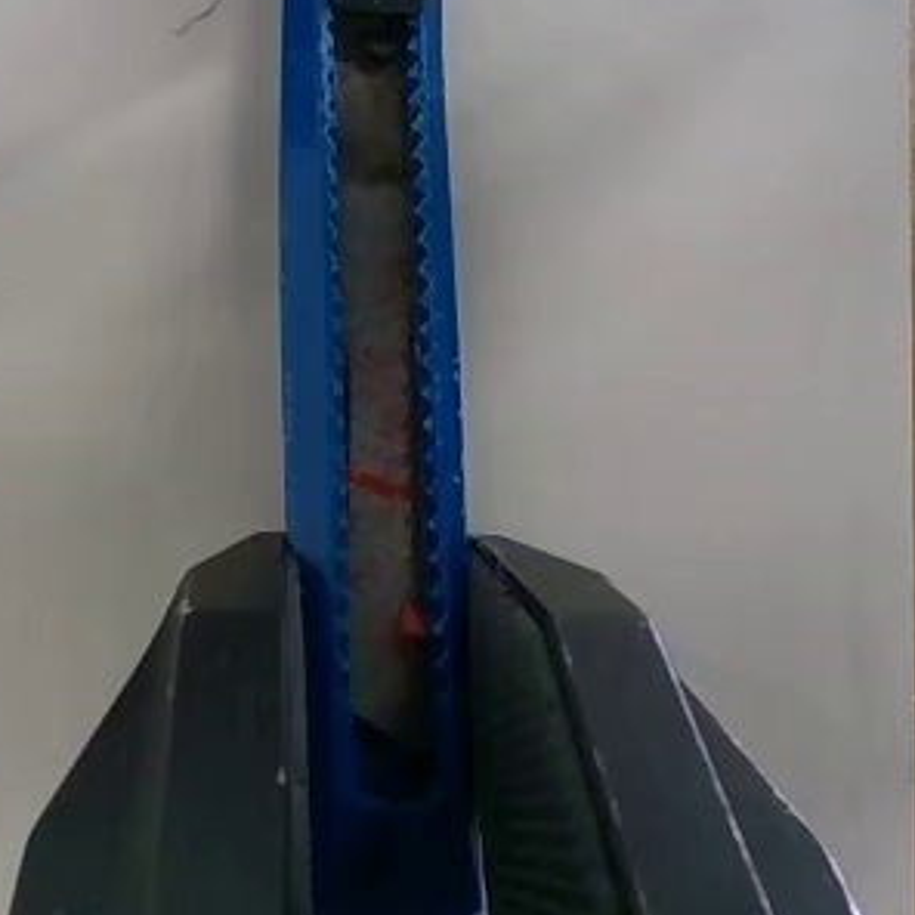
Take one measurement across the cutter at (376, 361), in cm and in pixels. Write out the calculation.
True size ~ 1.5 cm
Edges: (281, 365), (457, 359)
Size in the image = sqrt((457 - 281)**2 + (365 - 359)**2) = 176 px
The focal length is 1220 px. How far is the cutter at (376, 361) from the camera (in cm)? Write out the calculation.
Depth = focal length * true size / size in the image = 1220 * 1.5 / 176 = 10.4 cm
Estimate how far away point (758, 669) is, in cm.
11.2
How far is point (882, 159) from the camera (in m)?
0.125
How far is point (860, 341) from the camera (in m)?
0.120
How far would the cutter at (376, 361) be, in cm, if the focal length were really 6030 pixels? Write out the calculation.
Depth = focal length * true size / size in the image = 6030 * 1.5 / 176 = 51.4 cm
